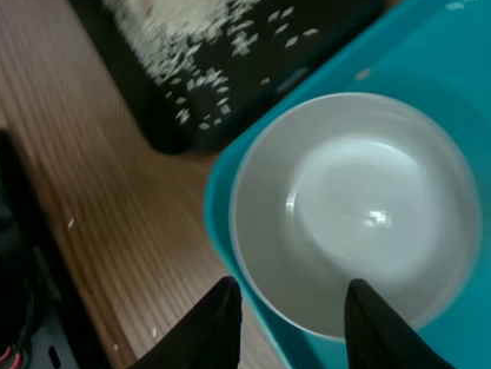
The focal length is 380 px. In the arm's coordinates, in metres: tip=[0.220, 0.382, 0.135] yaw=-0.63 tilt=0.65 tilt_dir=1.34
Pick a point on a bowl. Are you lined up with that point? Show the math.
Bowl: pixel (356, 208)
Where the gripper would land if lowered vertically: (357, 254)
Gap right in the picture ≈ 0.000 m
Gap up in the picture ≈ 0.027 m
Picture right, in the arm's axes = (cos(yaw), sin(yaw)) = (cos(-0.63), sin(-0.63)) = (0.808, -0.589)
Picture up, in the arm's axes = (-sin(yaw), cos(yaw)) = (0.589, 0.808)
Move = gap right × picture right + gap up × picture up = 0.000 × (0.808, -0.589) + 0.027 × (0.589, 0.808) = (0.016, 0.022) m
New position = tip + move = (0.220, 0.382) + (0.016, 0.022) = (0.236, 0.404) m
Distance to move = √(0.016² + 0.022²) = 0.027 m
Lined up (within 0.02 m)? 0.027 ≥ 0.02, so no
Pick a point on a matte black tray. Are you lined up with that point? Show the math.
Matte black tray: pixel (334, 0)
Where the gripper would land if lowered vertically: (357, 254)
Gap right in the picture ≈ -0.013 m
Gap up in the picture ≈ 0.167 m
Picture right, in the arm's axes = (cos(yaw), sin(yaw)) = (cos(-0.63), sin(-0.63)) = (0.808, -0.589)
Picture up, in the arm's axes = (-sin(yaw), cos(yaw)) = (0.589, 0.808)
Move = gap right × picture right + gap up × picture up = -0.013 × (0.808, -0.589) + 0.167 × (0.589, 0.808) = (0.088, 0.143) m
New position = tip + move = (0.220, 0.382) + (0.088, 0.143) = (0.308, 0.525) m
Distance to move = √(0.088² + 0.143²) = 0.168 m
Lined up (within 0.02 m)? 0.168 ≥ 0.02, so no
